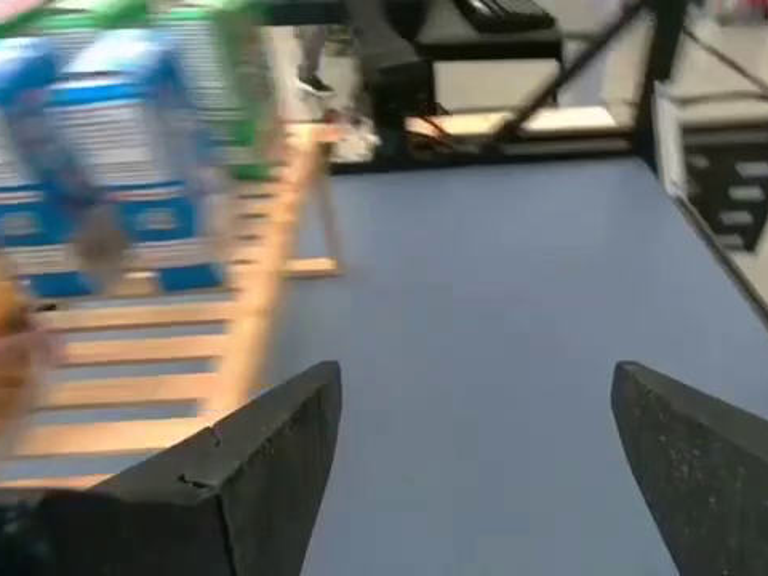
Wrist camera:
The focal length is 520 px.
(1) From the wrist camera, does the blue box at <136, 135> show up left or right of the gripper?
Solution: Left
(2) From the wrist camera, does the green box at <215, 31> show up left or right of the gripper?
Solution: Left
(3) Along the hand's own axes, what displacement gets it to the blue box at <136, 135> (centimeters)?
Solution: Left: 14.6 centimeters, up: 4.3 centimeters and forward: 14.9 centimeters
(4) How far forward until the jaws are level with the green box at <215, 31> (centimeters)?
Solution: ~26.6 centimeters
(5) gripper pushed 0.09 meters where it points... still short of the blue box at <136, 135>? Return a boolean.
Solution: True
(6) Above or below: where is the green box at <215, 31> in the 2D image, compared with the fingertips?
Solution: Above
